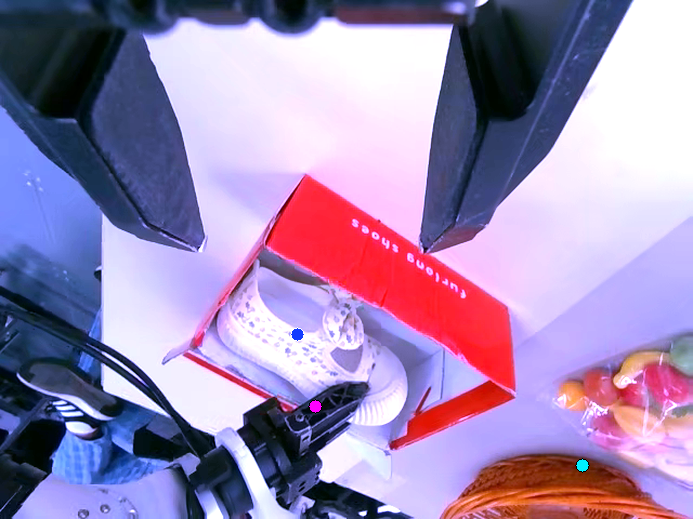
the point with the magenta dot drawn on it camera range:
305 millimetres.
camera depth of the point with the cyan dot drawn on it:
443 millimetres.
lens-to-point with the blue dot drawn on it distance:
308 millimetres.
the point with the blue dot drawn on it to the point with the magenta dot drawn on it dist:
52 millimetres.
